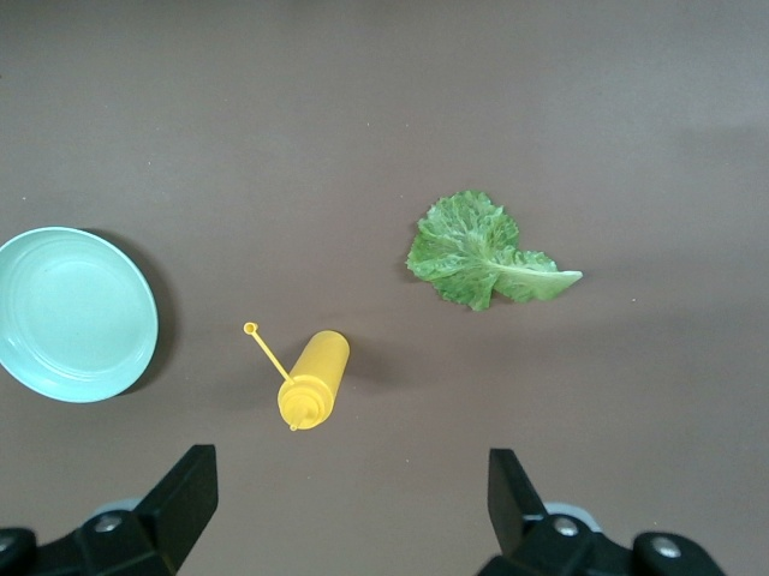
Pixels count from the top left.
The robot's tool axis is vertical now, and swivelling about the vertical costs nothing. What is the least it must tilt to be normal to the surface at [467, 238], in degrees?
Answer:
13
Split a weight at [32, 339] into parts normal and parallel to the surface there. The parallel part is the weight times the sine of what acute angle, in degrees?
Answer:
9
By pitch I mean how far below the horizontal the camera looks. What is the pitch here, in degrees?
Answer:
79
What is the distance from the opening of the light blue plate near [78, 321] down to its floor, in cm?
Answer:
1.7
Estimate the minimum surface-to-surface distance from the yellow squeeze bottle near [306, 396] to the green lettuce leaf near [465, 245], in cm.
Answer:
10.3
